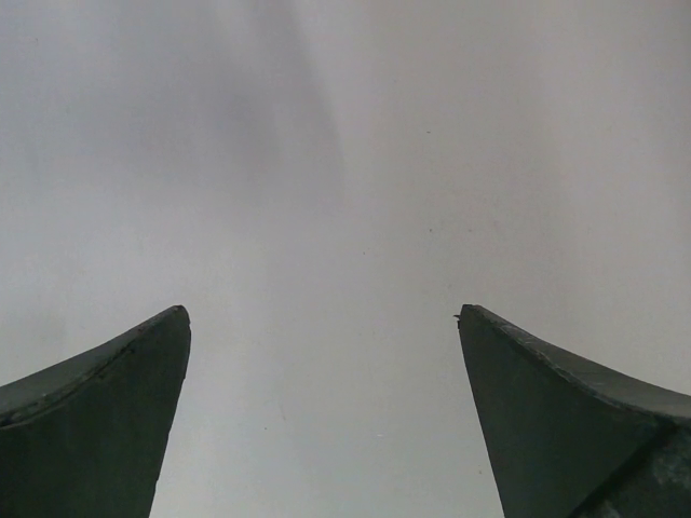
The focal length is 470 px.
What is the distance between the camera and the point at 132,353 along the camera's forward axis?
0.104 metres

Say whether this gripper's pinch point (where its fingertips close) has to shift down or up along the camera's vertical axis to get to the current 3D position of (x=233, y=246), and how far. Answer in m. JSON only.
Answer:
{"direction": "up", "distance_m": 0.024}

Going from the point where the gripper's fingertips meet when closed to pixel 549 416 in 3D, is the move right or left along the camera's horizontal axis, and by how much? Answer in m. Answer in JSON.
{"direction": "right", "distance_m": 0.047}

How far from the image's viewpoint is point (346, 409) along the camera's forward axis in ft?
0.722

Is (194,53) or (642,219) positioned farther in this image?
(642,219)

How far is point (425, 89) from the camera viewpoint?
0.255 m

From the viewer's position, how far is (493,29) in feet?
0.900

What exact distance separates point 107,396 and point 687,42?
402 mm

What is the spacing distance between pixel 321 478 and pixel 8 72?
227 mm

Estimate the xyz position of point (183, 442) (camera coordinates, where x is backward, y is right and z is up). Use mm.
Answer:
(-197, -70, -79)

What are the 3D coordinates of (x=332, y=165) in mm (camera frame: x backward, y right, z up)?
(-233, -7, 47)

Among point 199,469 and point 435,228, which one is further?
point 435,228

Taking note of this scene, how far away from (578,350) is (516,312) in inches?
1.76

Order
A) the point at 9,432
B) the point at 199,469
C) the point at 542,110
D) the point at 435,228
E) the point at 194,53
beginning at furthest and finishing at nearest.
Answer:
the point at 542,110 → the point at 435,228 → the point at 194,53 → the point at 199,469 → the point at 9,432

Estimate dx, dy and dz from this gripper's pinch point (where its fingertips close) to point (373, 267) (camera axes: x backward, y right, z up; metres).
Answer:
(-0.084, 0.020, 0.014)

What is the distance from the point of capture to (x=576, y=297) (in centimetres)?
26.8

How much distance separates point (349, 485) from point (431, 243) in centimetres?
12.5

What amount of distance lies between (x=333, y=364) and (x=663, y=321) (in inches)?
8.23

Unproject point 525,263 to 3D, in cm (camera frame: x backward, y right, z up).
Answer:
(-26.0, 9.9, -0.3)

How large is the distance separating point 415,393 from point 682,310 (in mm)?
187

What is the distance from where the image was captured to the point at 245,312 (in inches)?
8.33

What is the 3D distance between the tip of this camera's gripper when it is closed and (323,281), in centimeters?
7.6

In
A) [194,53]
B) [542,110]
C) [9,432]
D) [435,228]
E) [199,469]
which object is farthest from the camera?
[542,110]

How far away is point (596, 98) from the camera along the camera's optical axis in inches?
11.47

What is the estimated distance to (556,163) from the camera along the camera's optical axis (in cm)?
27.6

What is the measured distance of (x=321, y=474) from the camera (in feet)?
0.698

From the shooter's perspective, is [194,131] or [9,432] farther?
[194,131]
